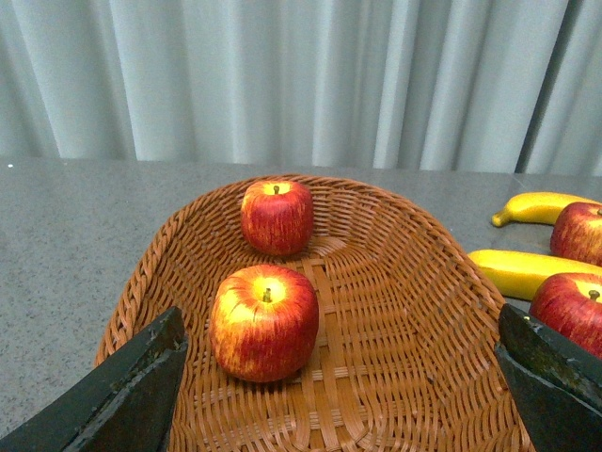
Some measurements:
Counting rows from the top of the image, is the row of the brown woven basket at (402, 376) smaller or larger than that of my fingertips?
larger
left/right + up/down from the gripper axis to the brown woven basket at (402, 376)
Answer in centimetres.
5.8 centimetres right and 13.6 centimetres down
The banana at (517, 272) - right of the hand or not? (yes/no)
yes
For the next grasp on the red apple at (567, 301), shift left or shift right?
right
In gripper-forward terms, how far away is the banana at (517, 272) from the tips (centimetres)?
approx. 19.2 centimetres
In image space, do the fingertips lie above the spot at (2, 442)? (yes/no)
yes
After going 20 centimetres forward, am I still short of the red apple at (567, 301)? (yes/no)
no
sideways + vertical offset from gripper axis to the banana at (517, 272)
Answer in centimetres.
18.5 centimetres right and 12.9 centimetres down
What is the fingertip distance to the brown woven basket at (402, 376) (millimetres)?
approx. 172 millimetres
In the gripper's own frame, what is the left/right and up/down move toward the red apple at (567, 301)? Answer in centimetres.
17.3 centimetres right and 9.8 centimetres down
